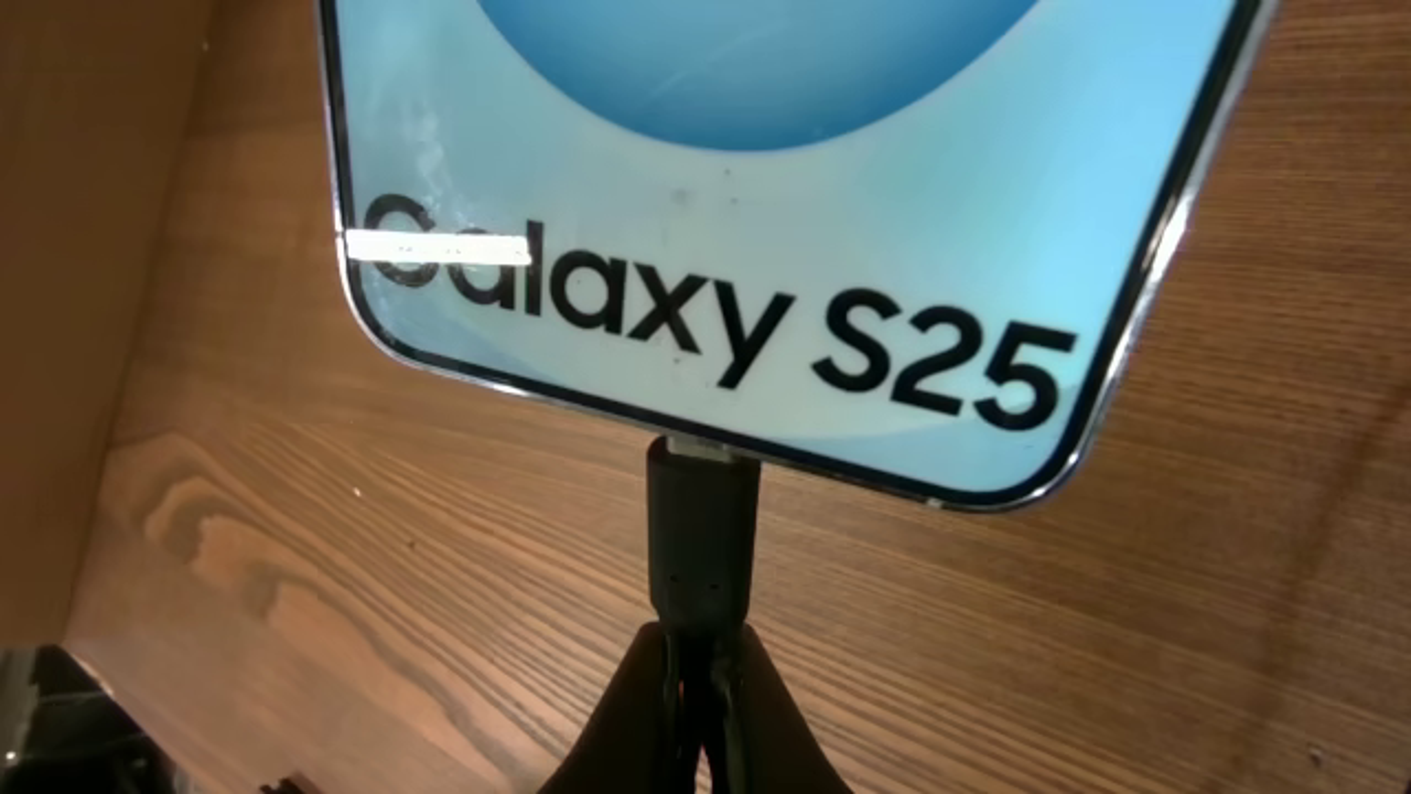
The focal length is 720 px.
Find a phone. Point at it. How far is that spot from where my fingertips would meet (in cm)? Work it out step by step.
Where the fingertips would meet: at (697, 657), depth ≈ 9.5 cm
Phone: at (781, 228), depth ≈ 5.5 cm
Ahead = object depth - fingertip depth = 5.5 - 9.5 = -4.0 cm
Right of the fingertips ≈ 0.7 cm
Down from the fingertips ≈ -4.8 cm
Straight-line distance = √(ahead² + right² + down²) = √((-4.0)² + 0.7² + (-4.8)²) = 6.3 cm
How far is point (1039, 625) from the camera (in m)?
0.26
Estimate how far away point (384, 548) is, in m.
0.46
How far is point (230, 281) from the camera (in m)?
0.61
